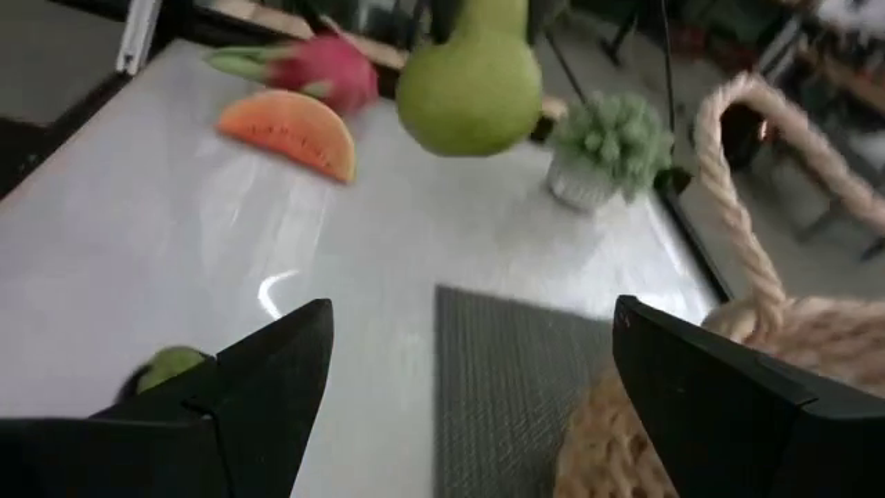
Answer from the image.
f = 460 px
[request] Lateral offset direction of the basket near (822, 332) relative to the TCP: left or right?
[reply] Right.
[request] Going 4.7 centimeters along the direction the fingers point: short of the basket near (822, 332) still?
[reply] yes
